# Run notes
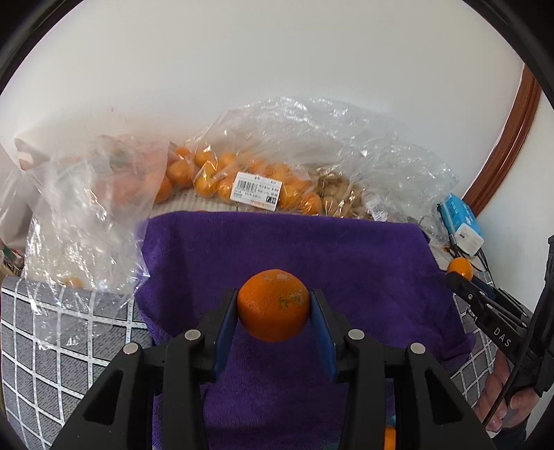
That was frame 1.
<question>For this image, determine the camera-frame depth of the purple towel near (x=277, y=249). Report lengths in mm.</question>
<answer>~221 mm</answer>
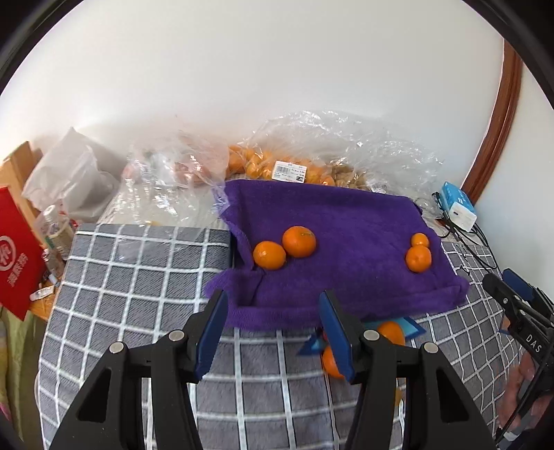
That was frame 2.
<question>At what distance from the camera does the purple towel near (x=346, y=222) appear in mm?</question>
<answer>~325 mm</answer>
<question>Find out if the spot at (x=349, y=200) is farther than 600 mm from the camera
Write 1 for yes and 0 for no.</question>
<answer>0</answer>
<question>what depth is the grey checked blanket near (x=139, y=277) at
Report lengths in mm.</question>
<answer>~214 mm</answer>
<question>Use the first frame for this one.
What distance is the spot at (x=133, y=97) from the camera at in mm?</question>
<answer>~210 mm</answer>
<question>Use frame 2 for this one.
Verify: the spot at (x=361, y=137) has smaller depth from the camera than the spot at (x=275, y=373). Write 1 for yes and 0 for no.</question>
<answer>0</answer>
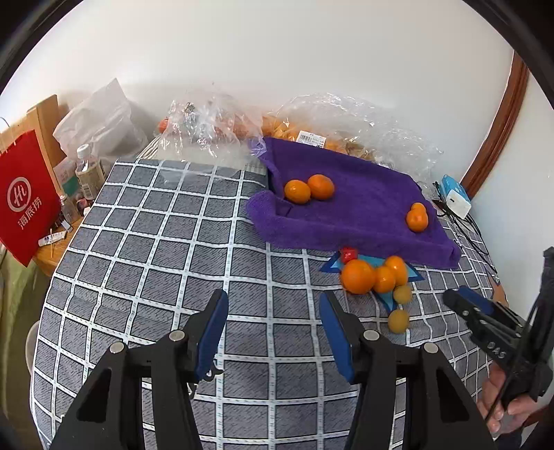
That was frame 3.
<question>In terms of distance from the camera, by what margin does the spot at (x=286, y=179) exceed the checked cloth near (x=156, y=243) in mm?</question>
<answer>~113 mm</answer>
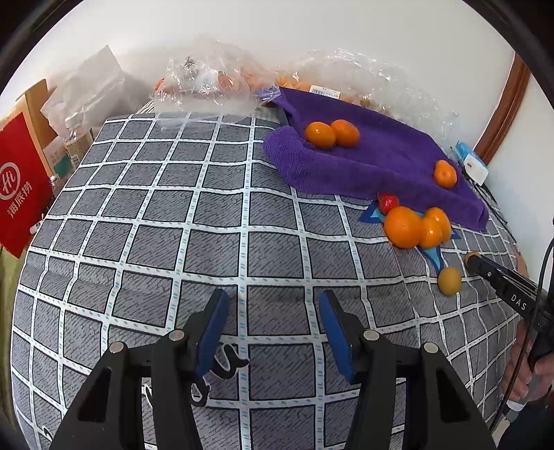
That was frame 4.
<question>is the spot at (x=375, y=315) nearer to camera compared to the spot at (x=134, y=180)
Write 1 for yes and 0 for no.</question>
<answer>1</answer>
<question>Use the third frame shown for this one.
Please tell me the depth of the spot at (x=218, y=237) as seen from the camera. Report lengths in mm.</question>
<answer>~235 mm</answer>
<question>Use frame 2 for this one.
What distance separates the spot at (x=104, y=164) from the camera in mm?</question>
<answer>~408 mm</answer>
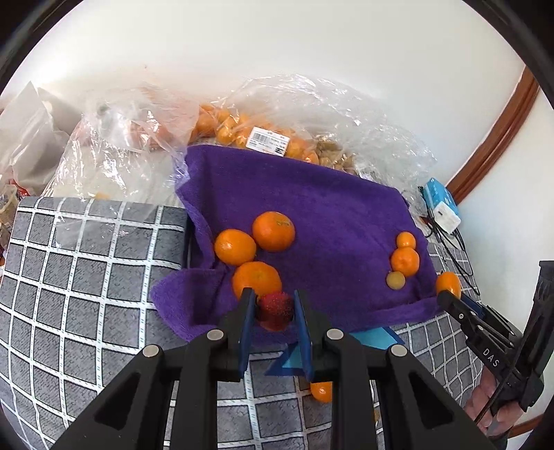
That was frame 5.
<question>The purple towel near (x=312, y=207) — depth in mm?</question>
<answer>~271 mm</answer>
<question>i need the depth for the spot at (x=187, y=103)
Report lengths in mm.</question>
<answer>~243 mm</answer>
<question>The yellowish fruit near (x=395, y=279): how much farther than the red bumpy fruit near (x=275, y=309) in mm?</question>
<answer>~125 mm</answer>
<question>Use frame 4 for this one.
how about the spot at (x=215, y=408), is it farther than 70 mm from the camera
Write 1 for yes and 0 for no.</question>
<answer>1</answer>
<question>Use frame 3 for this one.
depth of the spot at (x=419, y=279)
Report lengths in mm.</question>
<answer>~258 mm</answer>
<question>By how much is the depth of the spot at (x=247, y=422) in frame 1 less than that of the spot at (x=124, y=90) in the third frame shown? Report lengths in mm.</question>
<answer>243 mm</answer>
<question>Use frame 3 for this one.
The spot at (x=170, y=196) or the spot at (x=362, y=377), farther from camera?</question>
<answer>The spot at (x=170, y=196)</answer>
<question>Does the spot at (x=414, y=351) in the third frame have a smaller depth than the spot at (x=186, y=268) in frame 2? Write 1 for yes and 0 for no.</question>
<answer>1</answer>
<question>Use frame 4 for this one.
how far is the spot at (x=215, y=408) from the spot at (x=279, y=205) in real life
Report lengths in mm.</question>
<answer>~150 mm</answer>
